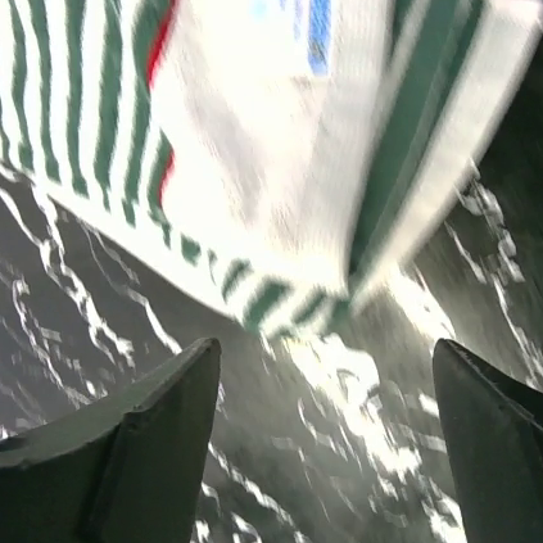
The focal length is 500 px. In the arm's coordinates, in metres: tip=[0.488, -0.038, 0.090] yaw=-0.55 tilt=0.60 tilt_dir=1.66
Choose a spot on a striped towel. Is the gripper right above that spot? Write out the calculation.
Striped towel: at (96, 82)
Going straight down, the gripper lands at: (390, 270)
Offset right in the picture: about -0.115 m
Offset up in the picture: about 0.074 m
Picture right, in the arm's axes = (cos(yaw), sin(yaw)) = (cos(-0.55), sin(-0.55)) = (0.853, -0.523)
Picture up, in the arm's axes = (-sin(yaw), cos(yaw)) = (0.523, 0.853)
Move = offset right * picture right + offset up * picture up = -0.115 * (0.853, -0.523) + 0.074 * (0.523, 0.853) = (-0.059, 0.123) m
Goal = tip + move = (0.488, -0.038) + (-0.059, 0.123) = (0.429, 0.085) m
Length of the move = sqrt((-0.059)^2 + 0.123^2) = 0.136 m
Lined up (within 0.02 m)? 0.136 >= 0.02, so no
